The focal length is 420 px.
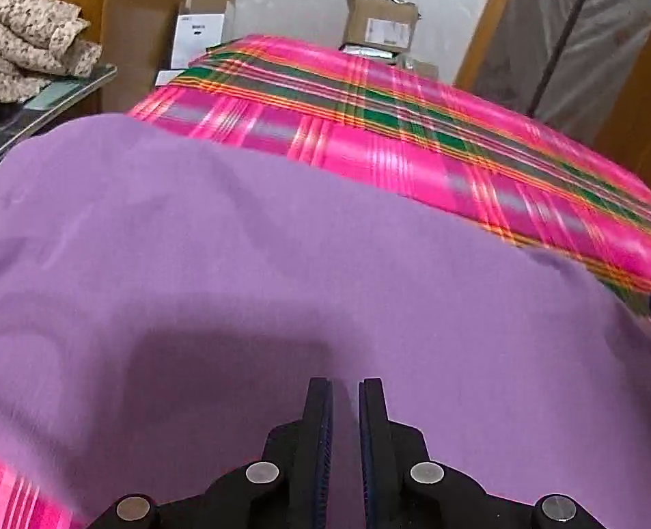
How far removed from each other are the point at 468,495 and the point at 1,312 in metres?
0.17

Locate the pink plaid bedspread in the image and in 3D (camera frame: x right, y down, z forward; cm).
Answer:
[421,132], at (9.8, -13.8, 41.6)

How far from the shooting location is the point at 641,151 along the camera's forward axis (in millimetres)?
1298

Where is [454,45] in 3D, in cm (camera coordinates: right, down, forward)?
(42.0, -73.7, 122.6)

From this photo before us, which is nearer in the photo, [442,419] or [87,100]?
[442,419]

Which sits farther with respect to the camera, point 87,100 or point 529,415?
point 87,100

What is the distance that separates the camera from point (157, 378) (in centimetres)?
13.7

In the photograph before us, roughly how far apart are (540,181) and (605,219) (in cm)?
9.2

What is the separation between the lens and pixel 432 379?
172 millimetres

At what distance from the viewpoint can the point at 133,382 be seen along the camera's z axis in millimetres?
134

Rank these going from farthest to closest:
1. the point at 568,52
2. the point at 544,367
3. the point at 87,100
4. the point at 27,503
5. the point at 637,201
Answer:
the point at 568,52, the point at 87,100, the point at 637,201, the point at 544,367, the point at 27,503

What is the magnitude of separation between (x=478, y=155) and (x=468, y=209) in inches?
5.24

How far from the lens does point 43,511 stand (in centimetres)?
9.9

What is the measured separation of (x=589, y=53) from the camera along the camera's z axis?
1.39 meters

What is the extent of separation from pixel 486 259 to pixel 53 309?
21.3cm

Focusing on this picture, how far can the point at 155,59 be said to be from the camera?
1105mm

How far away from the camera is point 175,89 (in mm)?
356

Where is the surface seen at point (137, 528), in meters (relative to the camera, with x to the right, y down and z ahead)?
(-0.034, 0.046, 0.059)

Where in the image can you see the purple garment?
(324, 275)
